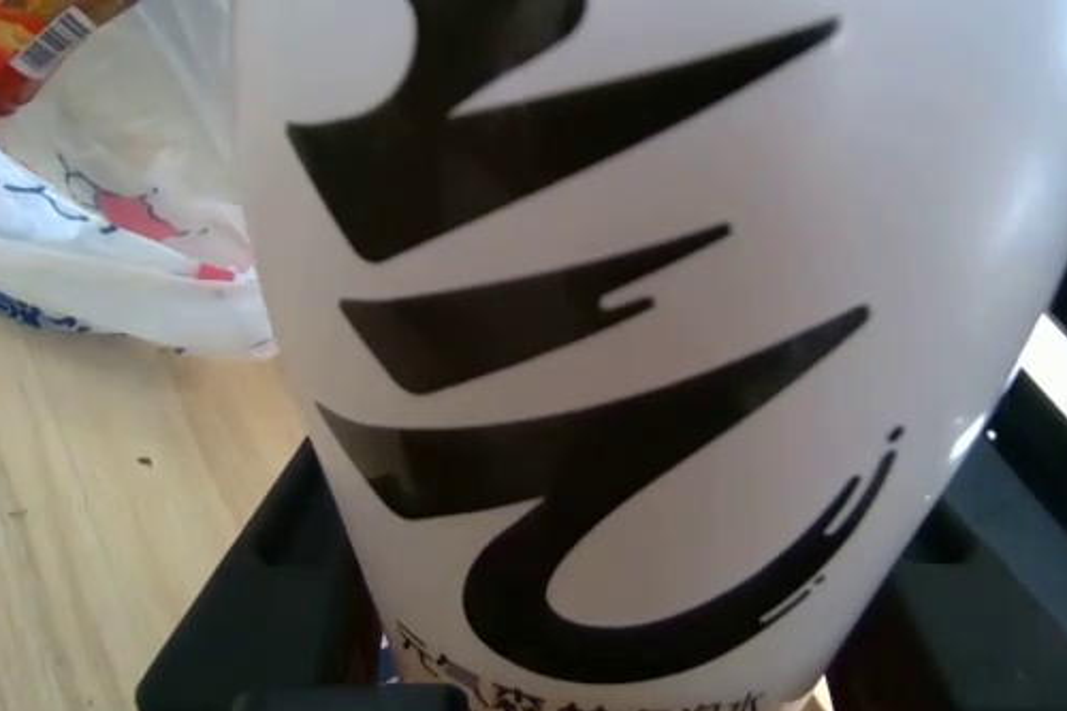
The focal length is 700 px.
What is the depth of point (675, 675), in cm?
7.2
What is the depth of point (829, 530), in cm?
6.4
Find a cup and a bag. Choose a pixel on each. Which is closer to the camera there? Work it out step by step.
Cup: at (666, 319), depth ≈ 5.1 cm
Bag: at (92, 235), depth ≈ 21.7 cm
Comparison: 5.1 < 21.7
Answer: cup
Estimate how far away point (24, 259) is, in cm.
20.9
